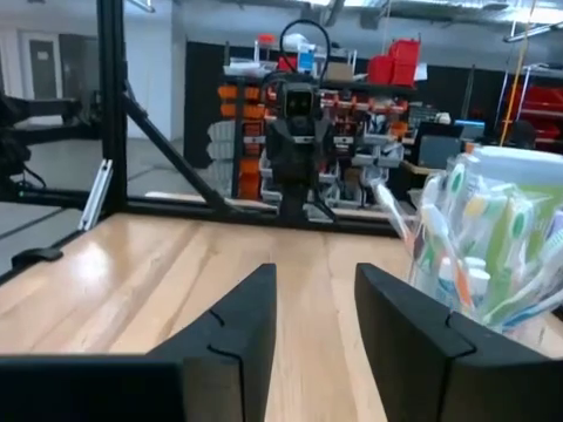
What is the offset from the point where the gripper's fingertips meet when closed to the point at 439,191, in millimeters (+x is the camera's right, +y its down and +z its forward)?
(155, -39, 288)

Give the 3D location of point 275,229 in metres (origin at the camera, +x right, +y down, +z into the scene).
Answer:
(-0.013, 0.036, 0.758)

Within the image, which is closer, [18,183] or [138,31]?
[18,183]

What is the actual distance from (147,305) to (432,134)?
2.140 meters

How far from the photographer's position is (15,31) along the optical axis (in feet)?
13.167

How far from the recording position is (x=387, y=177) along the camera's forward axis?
2.253m

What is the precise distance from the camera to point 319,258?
2.082 feet

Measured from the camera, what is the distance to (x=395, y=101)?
7.278ft

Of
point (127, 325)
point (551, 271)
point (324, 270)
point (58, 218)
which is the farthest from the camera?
point (58, 218)

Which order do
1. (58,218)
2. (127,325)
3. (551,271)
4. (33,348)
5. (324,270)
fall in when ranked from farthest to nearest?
(58,218) → (324,270) → (127,325) → (33,348) → (551,271)

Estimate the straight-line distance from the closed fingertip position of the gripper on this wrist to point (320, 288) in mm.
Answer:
436

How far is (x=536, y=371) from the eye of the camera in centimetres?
4.1

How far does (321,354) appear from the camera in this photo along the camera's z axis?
0.393 meters

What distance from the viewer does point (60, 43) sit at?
13.517ft

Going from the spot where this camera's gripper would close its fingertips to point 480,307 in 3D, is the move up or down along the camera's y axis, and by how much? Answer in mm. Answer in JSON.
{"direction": "down", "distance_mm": 72}

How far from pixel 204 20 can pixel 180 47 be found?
419mm

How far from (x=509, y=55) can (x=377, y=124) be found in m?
3.478

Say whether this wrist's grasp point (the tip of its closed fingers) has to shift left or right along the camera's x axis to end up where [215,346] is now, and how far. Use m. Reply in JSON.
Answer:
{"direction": "left", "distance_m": 0.020}

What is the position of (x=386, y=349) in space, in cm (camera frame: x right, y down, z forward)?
(2.3, 3.0, 8.2)

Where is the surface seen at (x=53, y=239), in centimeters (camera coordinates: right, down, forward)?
(-38.7, 4.9, 63.7)

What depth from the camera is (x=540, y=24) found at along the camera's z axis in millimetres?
4467

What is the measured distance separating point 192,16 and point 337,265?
4554mm

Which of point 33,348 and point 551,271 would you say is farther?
point 33,348

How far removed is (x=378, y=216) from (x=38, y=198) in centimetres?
71.6

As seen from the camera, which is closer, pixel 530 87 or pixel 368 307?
pixel 368 307

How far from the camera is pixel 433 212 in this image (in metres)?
0.343

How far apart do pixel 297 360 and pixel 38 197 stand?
67.3 centimetres
